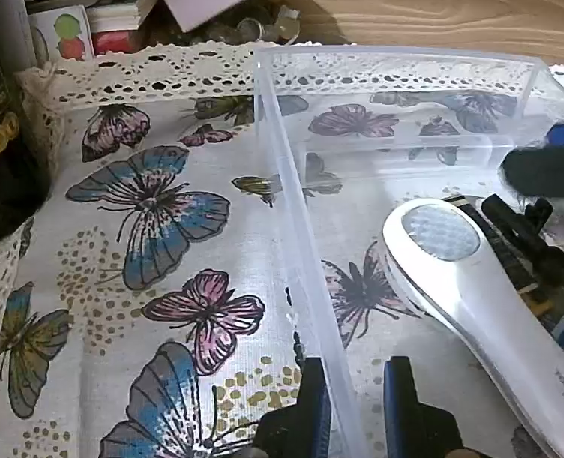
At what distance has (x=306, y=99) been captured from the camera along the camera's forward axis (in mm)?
237

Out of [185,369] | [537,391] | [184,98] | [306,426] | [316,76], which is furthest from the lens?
[184,98]

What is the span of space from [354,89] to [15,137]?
19.1 cm

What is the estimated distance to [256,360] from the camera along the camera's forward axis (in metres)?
0.175

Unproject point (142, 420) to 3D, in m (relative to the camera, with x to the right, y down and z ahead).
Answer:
(-0.056, 0.072, 0.161)

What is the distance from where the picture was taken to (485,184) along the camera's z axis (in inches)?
10.11

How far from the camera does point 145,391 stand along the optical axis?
169 millimetres

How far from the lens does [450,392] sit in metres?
0.169

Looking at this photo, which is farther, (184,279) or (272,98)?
(184,279)

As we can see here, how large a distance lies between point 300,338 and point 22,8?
0.233 m

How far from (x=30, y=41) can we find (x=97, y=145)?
8.2cm

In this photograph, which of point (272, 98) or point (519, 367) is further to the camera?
point (272, 98)

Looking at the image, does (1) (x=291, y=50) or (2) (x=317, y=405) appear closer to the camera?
(2) (x=317, y=405)

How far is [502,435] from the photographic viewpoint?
15.4 centimetres

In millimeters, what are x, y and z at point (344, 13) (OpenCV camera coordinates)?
(48, -187, 367)

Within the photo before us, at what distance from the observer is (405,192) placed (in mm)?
250

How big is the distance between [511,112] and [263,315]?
0.622 ft

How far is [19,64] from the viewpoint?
0.774 ft

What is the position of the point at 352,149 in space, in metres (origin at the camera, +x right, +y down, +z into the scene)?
(0.040, -0.047, 0.266)

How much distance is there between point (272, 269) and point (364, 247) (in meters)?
0.047

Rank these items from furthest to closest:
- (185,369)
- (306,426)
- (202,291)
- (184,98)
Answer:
(184,98) → (202,291) → (185,369) → (306,426)

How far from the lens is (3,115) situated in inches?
8.40

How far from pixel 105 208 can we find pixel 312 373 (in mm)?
175
